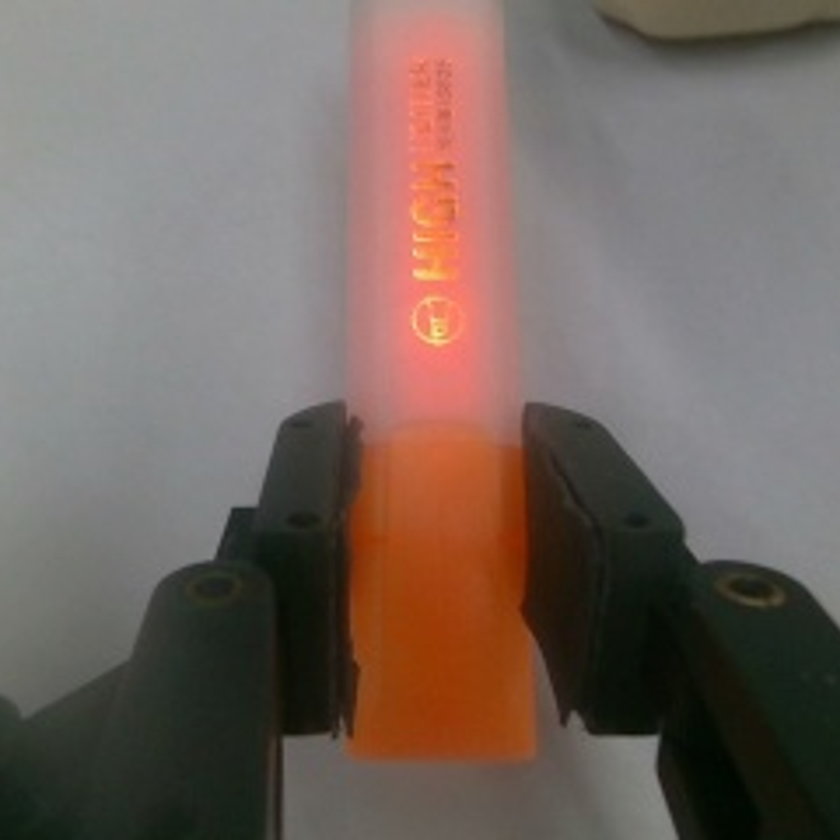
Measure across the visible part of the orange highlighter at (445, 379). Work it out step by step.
Real size ≈ 1.9 cm
Endpoints: (351, 379), (516, 379)
Size in pixels = 516 − 351 = 165 px
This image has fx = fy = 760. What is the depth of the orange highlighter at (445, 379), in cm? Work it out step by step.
Distance = focal length × real size ÷ size in pixels = 760 × 1.9 ÷ 165 = 8.8 cm
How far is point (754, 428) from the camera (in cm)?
13.2
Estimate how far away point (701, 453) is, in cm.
13.2
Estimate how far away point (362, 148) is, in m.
0.097
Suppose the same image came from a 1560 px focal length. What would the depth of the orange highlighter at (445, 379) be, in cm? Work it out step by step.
Distance = focal length × real size ÷ size in pixels = 1560 × 1.9 ÷ 165 = 18.0 cm
